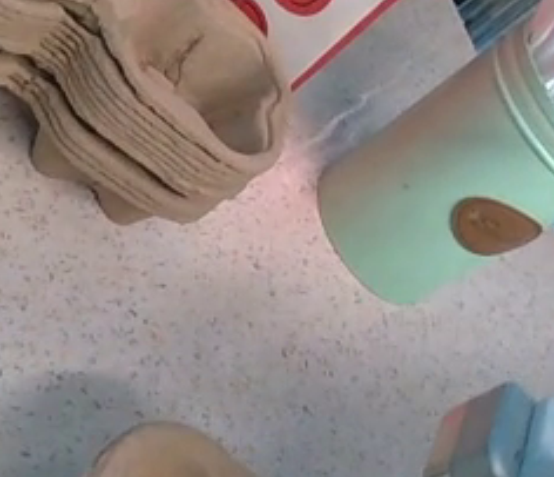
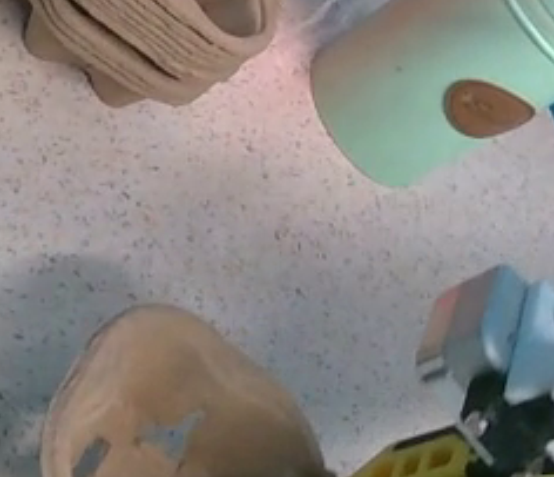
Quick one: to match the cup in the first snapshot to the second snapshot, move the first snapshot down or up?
Up

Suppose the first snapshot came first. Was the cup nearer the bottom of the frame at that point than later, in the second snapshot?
Yes

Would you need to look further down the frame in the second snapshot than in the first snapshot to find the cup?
No

